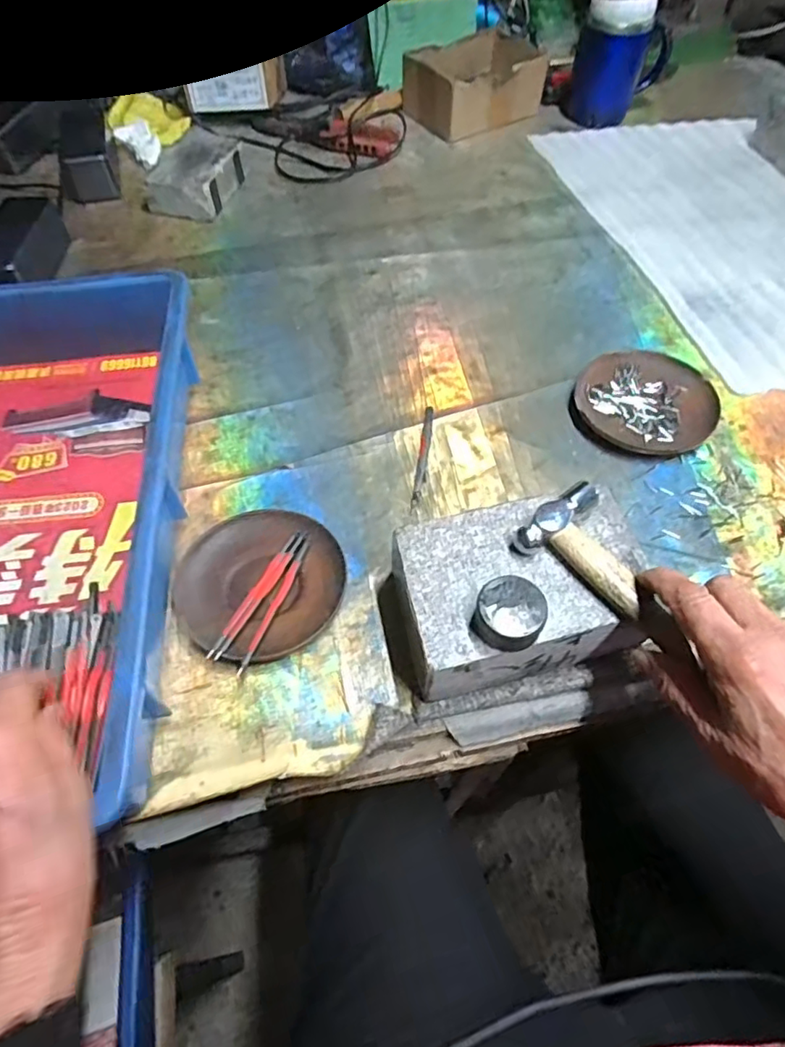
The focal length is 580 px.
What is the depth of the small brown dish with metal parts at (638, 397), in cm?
49.5
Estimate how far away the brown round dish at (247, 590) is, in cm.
40.7
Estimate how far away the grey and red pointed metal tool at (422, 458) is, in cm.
47.4
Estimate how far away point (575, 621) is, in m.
0.343
